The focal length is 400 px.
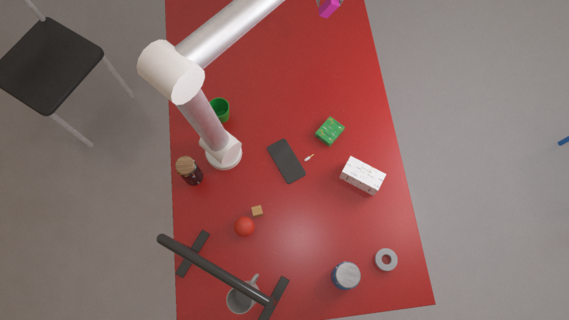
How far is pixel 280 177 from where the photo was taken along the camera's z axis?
4.539ft

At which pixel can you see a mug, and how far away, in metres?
(240, 300), 1.134 metres

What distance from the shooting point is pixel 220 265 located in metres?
1.290

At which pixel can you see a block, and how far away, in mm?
(328, 7), 1291 mm

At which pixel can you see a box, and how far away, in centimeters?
[329, 131], 140.6 centimeters

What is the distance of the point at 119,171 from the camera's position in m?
2.297

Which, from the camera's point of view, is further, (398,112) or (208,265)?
(398,112)

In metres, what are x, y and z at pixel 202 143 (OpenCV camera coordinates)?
(-0.264, -0.052, 1.300)

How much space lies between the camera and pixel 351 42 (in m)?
1.559

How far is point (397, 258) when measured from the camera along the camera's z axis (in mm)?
1274

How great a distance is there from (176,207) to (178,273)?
217 mm

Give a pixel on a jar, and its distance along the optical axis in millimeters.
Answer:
(345, 275), 1166 millimeters

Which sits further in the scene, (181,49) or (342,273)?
(342,273)

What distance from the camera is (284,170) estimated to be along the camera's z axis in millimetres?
1383

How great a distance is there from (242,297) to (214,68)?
848 millimetres

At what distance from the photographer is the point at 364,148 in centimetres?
141.6

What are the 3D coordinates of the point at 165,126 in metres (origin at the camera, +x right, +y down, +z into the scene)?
(-0.708, -0.202, 2.388)

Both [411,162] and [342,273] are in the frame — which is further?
[411,162]

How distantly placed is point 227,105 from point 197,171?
0.888 ft

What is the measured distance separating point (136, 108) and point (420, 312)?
77.33 inches

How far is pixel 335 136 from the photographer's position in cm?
140.0
